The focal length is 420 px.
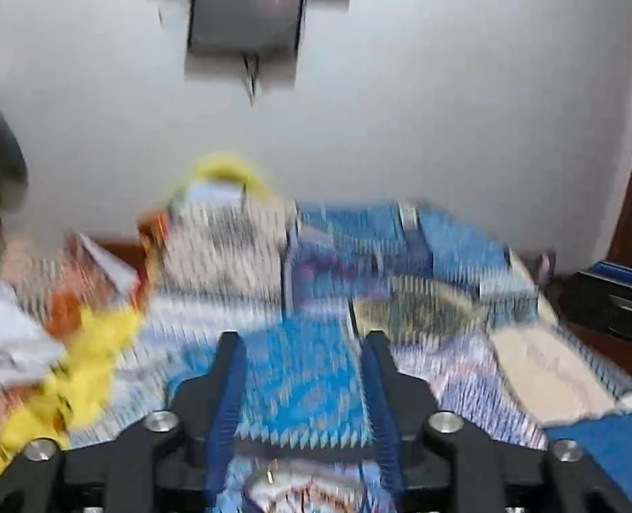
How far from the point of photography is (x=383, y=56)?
147.1 centimetres

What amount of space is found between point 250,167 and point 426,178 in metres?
0.752

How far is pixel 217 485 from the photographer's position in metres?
0.071

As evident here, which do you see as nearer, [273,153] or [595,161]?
[273,153]

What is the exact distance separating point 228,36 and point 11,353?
47.65 inches

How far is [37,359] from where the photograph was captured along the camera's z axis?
602 millimetres

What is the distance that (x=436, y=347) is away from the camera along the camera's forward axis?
52.9 centimetres

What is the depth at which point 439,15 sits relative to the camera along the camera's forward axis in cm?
142.0

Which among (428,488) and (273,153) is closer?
(428,488)

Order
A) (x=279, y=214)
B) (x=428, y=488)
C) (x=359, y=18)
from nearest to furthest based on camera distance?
(x=428, y=488), (x=279, y=214), (x=359, y=18)

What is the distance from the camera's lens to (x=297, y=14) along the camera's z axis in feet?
4.239

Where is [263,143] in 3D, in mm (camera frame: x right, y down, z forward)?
(-205, -438, 1561)

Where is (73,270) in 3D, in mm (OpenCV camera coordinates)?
(-620, 40, 931)

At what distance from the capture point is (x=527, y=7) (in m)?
1.434

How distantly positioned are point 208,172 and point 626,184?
86.67 inches

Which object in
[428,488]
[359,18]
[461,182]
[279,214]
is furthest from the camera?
[461,182]

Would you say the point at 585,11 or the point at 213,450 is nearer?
the point at 213,450

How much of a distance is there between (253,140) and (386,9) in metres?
0.744

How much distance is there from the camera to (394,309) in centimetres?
65.1

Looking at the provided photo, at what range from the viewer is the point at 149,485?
6.2 centimetres

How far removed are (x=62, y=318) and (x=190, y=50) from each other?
1.065 metres

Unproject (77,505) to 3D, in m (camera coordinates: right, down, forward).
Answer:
(-0.049, 0.052, 0.064)

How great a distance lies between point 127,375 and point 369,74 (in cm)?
140.8
